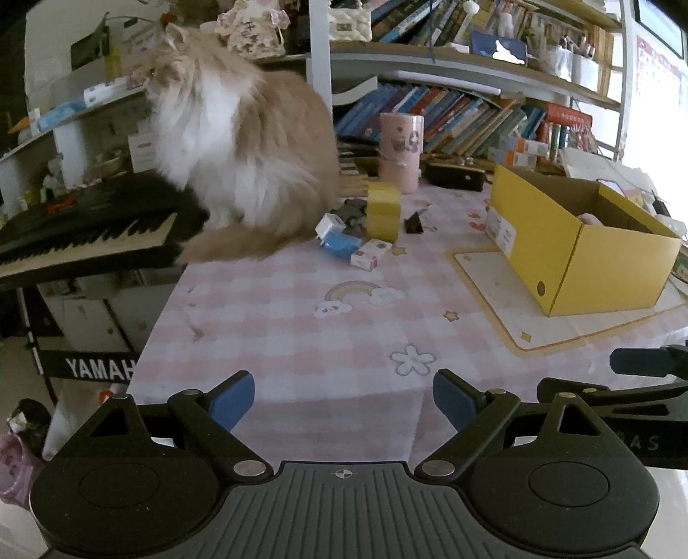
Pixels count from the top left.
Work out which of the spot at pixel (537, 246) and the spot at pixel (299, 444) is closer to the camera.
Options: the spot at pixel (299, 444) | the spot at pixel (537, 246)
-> the spot at pixel (299, 444)
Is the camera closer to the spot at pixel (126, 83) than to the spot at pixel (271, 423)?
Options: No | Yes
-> No
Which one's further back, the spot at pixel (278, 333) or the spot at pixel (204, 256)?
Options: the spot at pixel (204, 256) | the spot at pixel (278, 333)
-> the spot at pixel (204, 256)
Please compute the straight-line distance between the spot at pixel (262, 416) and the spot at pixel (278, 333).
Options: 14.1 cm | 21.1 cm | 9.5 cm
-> 9.5 cm
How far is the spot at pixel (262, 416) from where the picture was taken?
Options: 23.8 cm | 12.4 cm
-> 23.8 cm
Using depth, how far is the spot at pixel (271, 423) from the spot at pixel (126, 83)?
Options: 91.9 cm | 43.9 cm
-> 91.9 cm
